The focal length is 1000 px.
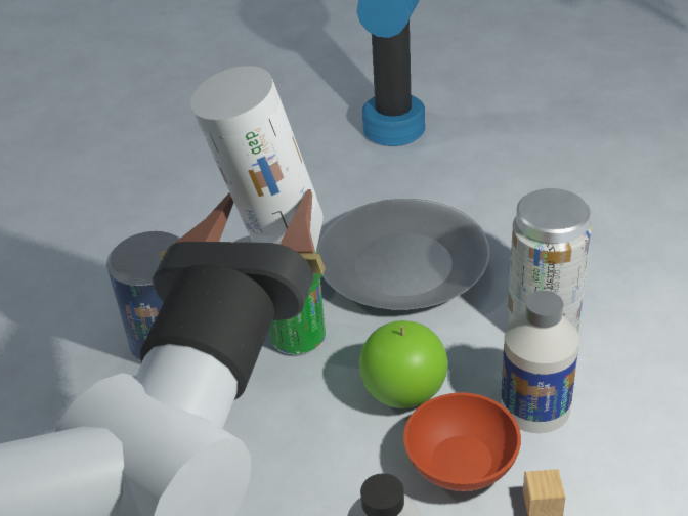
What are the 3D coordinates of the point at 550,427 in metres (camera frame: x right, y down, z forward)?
(0.177, 0.146, 0.855)

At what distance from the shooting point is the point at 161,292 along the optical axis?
0.725 metres

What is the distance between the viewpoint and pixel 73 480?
0.562 m

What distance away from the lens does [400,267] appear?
1031 millimetres

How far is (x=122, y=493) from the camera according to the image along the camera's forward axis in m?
0.576

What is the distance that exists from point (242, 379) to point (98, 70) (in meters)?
0.861

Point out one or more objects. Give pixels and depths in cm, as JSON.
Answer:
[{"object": "jar", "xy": [550, 251], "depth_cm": 85.2}, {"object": "bottle", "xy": [255, 152], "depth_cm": 71.2}, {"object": "cube", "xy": [544, 492], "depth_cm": 77.8}]

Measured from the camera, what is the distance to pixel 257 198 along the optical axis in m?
0.741

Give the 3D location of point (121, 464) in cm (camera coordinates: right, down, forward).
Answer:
(-12.8, 11.8, 57.9)

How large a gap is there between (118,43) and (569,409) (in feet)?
2.968

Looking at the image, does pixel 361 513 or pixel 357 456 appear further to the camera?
pixel 357 456

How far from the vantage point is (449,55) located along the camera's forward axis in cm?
137.2

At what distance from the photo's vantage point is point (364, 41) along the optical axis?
1417 millimetres

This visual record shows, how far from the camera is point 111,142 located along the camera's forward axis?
4.115 ft

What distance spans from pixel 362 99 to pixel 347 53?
0.414 feet

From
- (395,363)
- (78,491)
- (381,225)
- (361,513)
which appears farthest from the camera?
(381,225)

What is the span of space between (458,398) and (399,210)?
290 mm

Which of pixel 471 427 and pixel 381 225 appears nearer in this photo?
pixel 471 427
